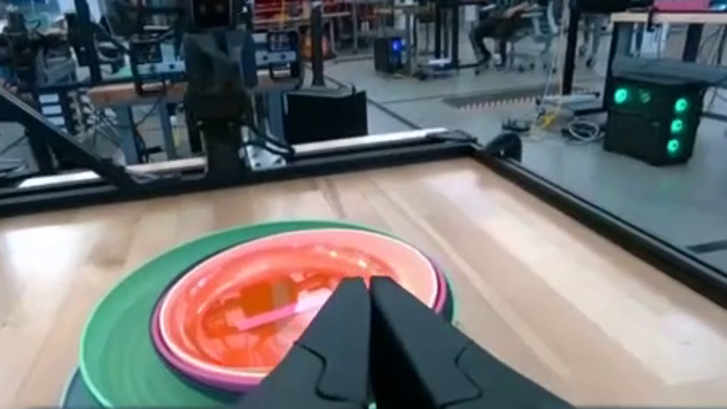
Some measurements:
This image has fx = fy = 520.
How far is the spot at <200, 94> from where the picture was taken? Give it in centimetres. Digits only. 67.2
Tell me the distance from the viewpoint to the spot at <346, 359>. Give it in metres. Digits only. 0.069
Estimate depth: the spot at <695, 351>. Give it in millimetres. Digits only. 372
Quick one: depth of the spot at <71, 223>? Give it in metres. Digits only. 0.642
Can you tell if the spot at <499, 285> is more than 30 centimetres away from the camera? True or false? True.
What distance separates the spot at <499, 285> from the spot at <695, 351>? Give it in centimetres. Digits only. 14.2
